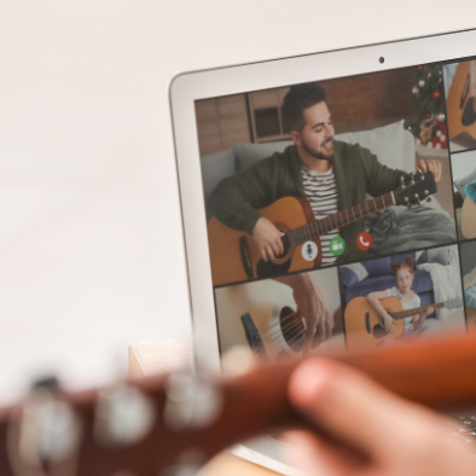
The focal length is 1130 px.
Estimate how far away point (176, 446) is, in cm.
42.5
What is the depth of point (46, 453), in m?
0.410
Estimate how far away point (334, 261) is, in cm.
71.7
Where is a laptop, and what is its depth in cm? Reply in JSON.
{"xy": [431, 238], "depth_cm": 72.9}
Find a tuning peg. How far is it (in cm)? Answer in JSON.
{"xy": [47, 425], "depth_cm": 40.7}
